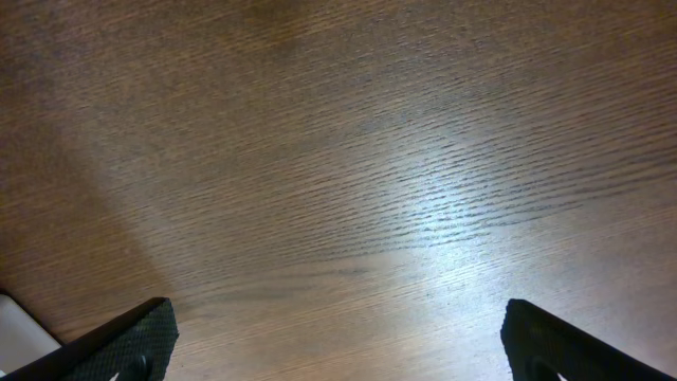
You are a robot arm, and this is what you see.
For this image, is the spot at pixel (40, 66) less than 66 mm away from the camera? no
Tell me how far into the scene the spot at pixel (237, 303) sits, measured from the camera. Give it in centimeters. 20.6 cm
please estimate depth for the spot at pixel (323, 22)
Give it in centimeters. 13.7 cm
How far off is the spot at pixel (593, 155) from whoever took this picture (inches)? 7.3 in
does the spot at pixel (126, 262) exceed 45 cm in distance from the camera no
